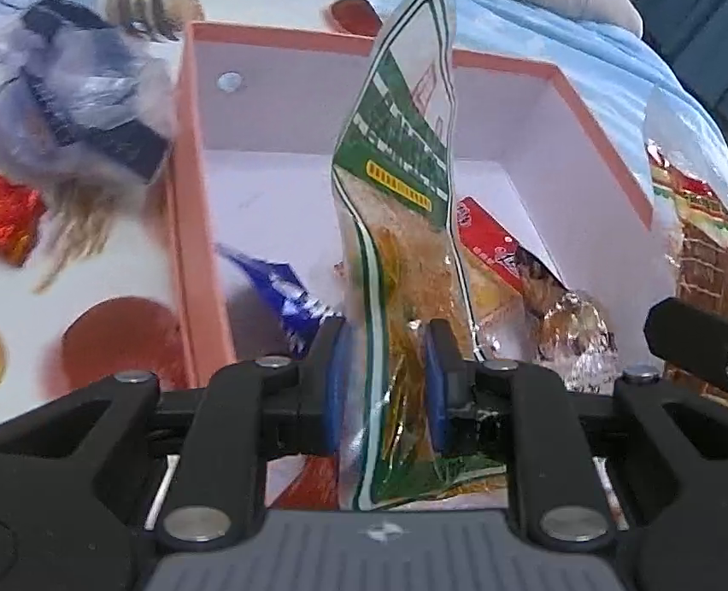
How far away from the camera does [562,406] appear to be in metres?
0.090

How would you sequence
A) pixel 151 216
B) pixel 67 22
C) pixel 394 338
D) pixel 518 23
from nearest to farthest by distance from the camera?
1. pixel 394 338
2. pixel 67 22
3. pixel 151 216
4. pixel 518 23

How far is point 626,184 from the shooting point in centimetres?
43.1

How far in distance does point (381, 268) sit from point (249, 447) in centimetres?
7.4

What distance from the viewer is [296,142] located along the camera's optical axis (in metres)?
0.485

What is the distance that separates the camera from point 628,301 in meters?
0.441

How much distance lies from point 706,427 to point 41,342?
357mm

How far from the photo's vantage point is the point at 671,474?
70 millimetres

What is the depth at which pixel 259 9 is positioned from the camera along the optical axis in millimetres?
585

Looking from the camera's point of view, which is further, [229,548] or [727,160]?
[727,160]

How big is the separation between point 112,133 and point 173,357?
0.469 feet

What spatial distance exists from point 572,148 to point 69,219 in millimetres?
380

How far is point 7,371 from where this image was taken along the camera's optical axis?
32.8 cm

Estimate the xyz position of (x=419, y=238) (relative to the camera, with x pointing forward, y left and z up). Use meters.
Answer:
(0.156, -0.014, 0.014)

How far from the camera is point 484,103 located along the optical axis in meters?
0.501

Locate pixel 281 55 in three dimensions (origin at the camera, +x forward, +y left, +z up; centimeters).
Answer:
(41.2, 5.7, 16.2)

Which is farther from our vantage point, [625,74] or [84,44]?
[625,74]

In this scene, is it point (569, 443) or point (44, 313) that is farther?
point (44, 313)

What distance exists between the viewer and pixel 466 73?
47.1cm

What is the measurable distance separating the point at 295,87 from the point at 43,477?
1.346 feet

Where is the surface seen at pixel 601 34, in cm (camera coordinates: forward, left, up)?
(79.5, -33.4, 35.6)

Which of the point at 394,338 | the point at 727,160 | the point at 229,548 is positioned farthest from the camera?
the point at 727,160

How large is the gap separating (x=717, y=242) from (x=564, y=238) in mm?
328
